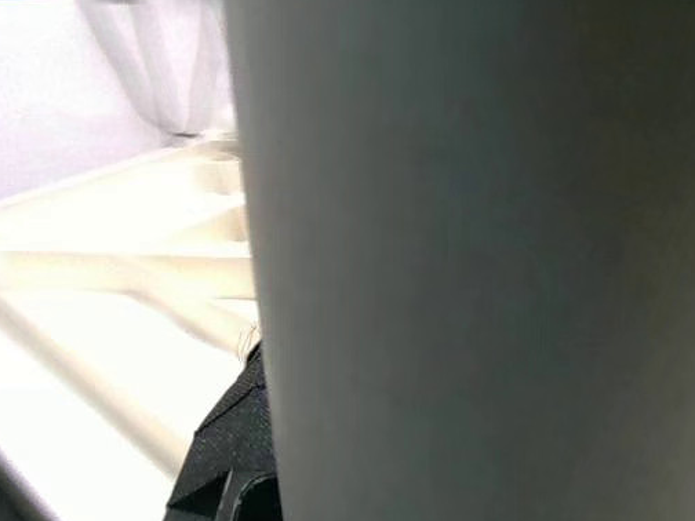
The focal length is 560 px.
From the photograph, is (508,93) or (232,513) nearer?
(508,93)

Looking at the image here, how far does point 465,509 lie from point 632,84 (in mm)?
42

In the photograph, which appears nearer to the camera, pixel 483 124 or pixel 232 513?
pixel 483 124

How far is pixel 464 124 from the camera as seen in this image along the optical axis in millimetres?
39

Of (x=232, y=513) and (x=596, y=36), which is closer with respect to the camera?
(x=596, y=36)

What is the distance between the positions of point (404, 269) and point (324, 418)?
21 millimetres

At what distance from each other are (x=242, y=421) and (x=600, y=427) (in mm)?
43

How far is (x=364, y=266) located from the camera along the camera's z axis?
0.155ft

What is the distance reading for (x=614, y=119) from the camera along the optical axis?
0.122ft

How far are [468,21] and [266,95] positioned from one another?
1.8cm

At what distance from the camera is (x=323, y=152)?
0.147ft

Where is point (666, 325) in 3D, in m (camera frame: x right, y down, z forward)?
(0.026, 0.005, 0.043)

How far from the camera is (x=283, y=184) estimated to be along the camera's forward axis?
49 mm

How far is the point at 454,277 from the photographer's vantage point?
4.4cm

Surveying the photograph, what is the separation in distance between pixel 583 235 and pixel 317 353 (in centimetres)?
2.7

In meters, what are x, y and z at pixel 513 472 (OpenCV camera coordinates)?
(0.016, 0.020, 0.051)

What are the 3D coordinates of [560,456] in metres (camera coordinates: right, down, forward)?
(0.020, 0.018, 0.050)

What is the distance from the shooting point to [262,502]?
6.3cm

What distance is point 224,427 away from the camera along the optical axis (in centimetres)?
7.0

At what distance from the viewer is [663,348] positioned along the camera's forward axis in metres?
0.044
